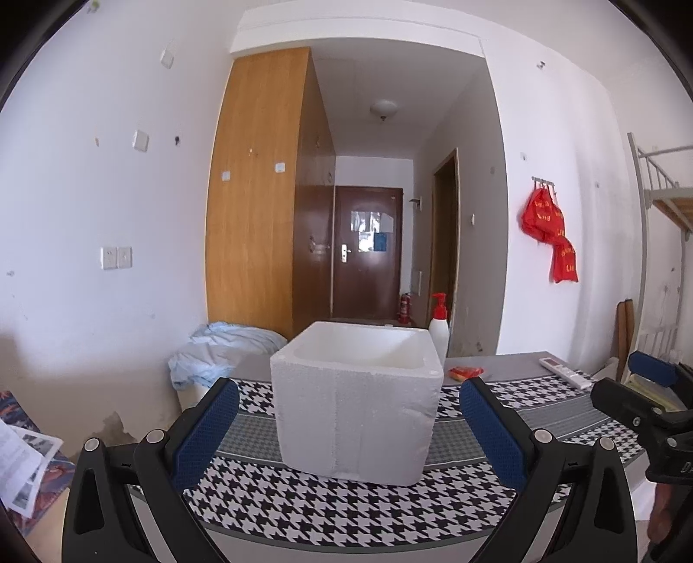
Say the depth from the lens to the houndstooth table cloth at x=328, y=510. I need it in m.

0.234

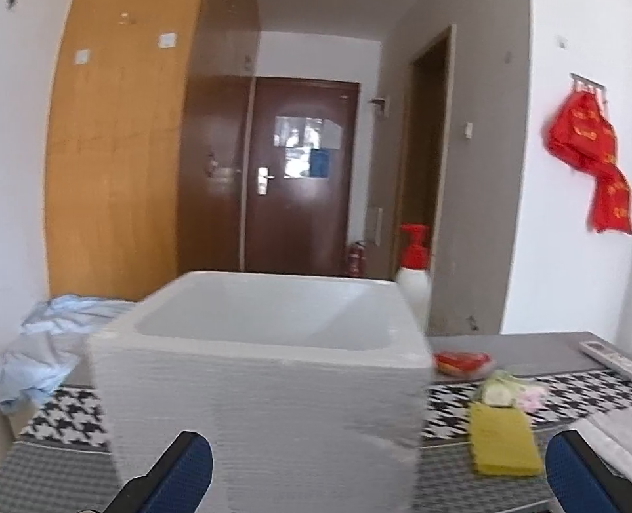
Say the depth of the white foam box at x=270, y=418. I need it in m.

0.183

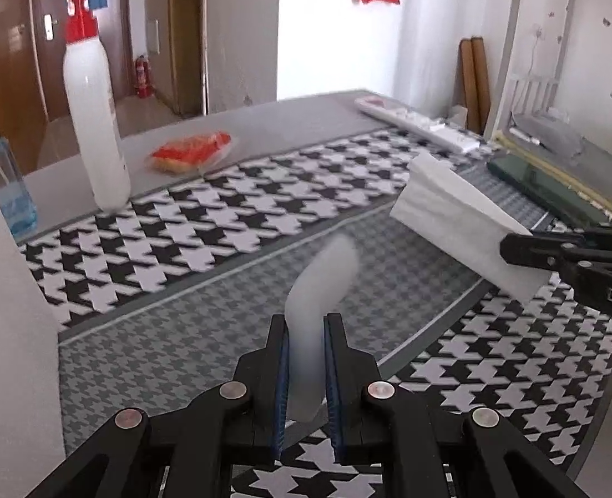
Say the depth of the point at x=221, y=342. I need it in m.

0.180

